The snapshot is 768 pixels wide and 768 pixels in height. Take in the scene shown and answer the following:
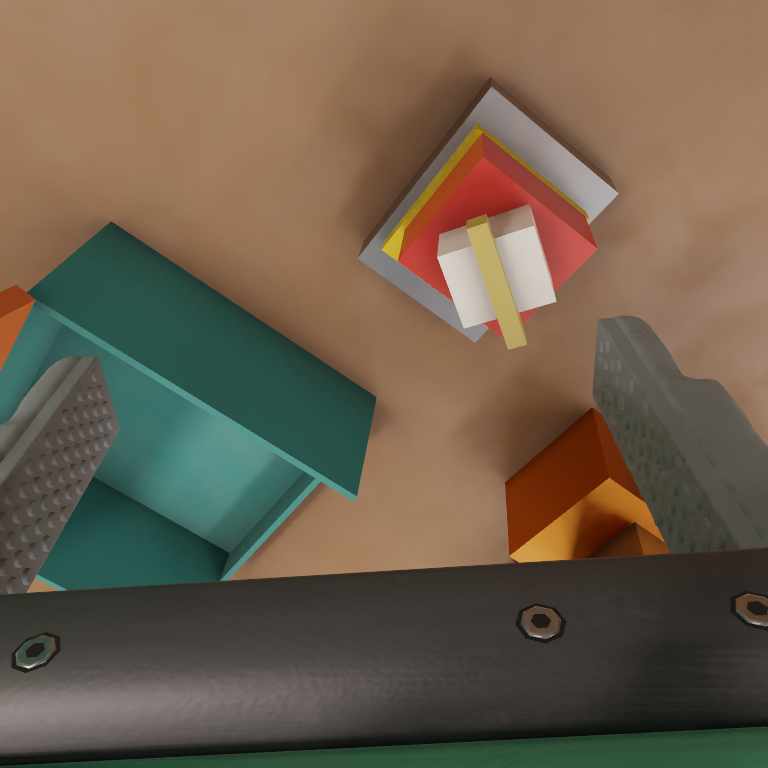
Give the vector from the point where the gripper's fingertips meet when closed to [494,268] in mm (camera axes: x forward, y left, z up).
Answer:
(47, -41, 32)

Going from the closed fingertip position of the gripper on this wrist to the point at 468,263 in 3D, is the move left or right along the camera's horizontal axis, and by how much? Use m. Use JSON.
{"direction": "right", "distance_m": 0.034}

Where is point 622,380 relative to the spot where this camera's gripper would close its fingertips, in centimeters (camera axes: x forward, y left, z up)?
(-2.5, -5.4, -0.1)

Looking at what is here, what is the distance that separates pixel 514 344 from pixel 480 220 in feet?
0.135

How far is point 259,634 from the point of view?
2.83 inches

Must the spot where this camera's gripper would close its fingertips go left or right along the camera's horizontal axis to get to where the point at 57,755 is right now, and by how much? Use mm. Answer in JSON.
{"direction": "left", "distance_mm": 21}

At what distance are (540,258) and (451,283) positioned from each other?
0.091 feet

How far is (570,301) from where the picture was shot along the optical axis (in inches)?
11.97

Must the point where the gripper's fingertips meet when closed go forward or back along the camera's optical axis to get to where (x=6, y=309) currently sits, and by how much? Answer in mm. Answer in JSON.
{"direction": "forward", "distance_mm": 70}

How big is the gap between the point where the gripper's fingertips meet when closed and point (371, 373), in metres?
0.169

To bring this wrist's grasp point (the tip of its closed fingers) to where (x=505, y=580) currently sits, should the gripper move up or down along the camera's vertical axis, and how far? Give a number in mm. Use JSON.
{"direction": "down", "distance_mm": 23}

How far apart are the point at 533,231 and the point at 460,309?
0.033m

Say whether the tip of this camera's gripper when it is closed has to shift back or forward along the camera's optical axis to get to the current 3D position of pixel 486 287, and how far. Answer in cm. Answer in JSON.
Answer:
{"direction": "forward", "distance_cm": 5.9}

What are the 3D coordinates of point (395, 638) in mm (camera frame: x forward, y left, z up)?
(70, -1, -25)

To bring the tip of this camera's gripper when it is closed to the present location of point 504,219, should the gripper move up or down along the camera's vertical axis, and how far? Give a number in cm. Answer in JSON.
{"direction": "up", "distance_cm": 4.9}

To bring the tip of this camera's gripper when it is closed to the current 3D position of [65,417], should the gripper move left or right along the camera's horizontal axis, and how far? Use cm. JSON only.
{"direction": "left", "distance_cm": 5.5}

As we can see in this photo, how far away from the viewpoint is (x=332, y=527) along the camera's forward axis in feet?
1.282

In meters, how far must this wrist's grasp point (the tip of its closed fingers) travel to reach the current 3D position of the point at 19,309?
0.137

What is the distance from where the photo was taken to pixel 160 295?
0.292 metres

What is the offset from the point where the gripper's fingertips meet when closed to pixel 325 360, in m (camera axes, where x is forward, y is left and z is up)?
(0.168, 0.019, 0.009)
